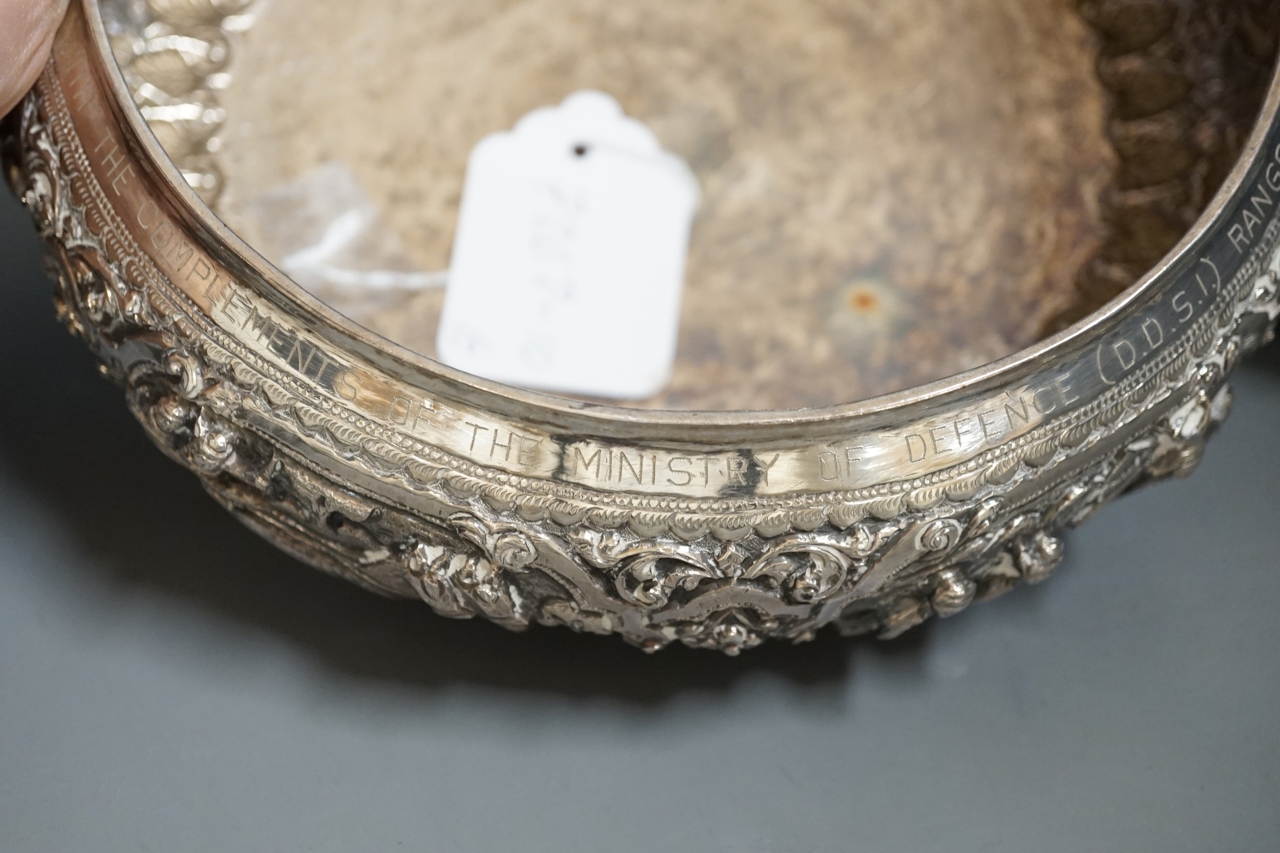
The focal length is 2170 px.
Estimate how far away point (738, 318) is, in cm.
31.7
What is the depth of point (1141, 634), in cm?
29.1
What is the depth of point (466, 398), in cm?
23.6
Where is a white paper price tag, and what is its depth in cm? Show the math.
Location: (570, 253)
Opposite edges: (544, 389), (598, 92)
Span in the image = √((598 − 544)² + (389 − 92)²) = 302 px
Actual span ≈ 4.5 cm
Distance from the camera = focal length × actual span ÷ span in the image = 2170 × 4.5 ÷ 302 = 32.3 cm
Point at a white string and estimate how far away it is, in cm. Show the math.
Location: (354, 278)
Opposite edges: (289, 253), (444, 283)
Span in the image = √((444 − 289)² + (283 − 253)²) = 158 px
Actual span ≈ 2.3 cm
Distance from the camera = focal length × actual span ÷ span in the image = 2170 × 2.3 ÷ 158 = 31.6 cm
